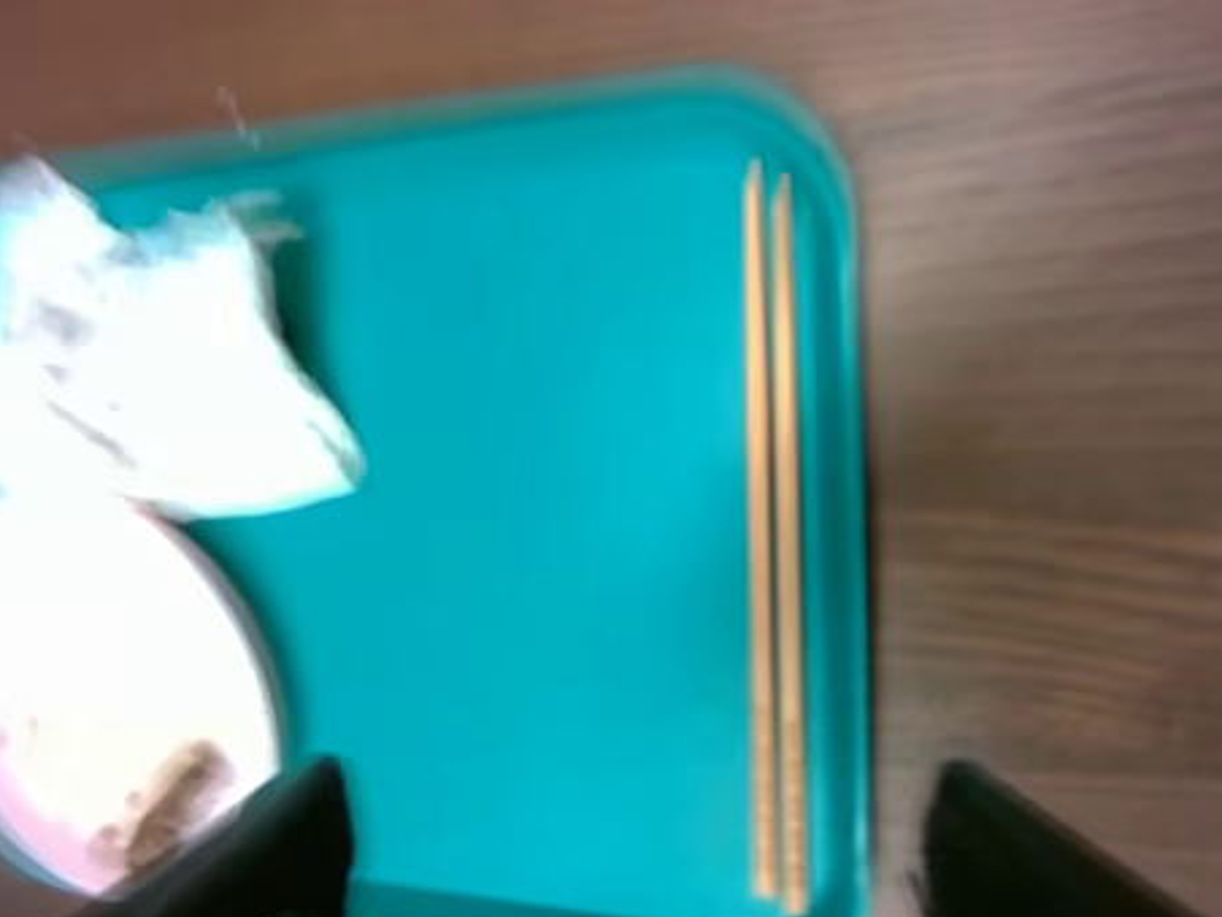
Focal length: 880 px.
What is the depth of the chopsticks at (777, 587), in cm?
29.3
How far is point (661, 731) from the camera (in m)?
0.30
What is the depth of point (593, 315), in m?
0.28
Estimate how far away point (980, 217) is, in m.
0.24
